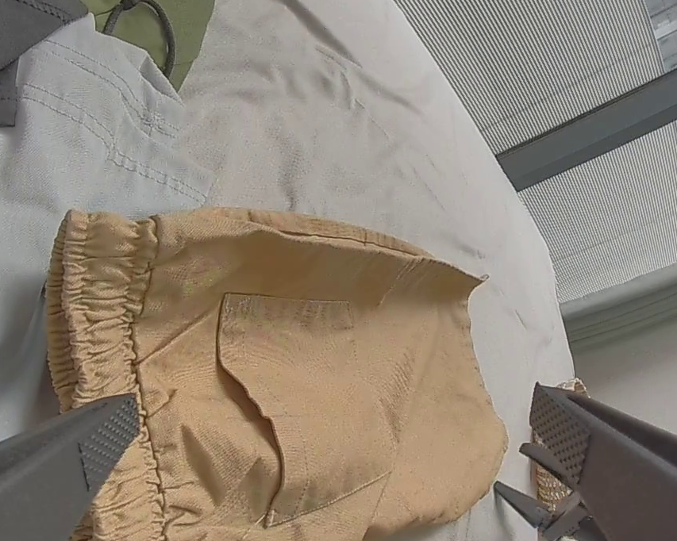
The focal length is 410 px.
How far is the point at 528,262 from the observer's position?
1075 millimetres

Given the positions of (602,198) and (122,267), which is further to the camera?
(602,198)

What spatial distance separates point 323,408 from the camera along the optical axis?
0.741 feet

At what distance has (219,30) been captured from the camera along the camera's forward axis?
0.30 metres

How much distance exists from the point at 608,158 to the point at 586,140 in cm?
22.9

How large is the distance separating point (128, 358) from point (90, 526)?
0.194 ft

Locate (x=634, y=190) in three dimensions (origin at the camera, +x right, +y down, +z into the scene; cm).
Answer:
(122.8, -28.4, 146.0)

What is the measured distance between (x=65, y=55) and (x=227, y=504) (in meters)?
0.20

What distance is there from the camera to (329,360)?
26.6 centimetres

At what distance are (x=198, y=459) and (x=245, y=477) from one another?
0.02 metres

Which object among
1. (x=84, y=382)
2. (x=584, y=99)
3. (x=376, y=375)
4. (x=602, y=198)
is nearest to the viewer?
(x=84, y=382)

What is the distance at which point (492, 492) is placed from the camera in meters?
0.45

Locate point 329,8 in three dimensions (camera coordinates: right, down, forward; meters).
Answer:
(-0.011, -0.360, 0.493)

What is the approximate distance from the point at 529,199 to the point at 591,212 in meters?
0.32

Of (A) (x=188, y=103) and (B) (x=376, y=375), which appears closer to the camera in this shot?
(A) (x=188, y=103)

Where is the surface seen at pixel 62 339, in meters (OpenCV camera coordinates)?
(-0.091, 0.026, 0.121)

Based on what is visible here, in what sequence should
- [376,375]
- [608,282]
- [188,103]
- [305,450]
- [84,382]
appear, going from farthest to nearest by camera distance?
[608,282] > [376,375] > [188,103] > [305,450] > [84,382]

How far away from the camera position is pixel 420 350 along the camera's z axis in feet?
1.27

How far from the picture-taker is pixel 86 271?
0.12 m

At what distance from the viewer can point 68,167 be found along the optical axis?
0.15 meters

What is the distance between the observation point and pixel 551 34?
44.19 inches

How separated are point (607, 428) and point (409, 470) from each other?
0.857ft

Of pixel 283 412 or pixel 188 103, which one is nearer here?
pixel 283 412
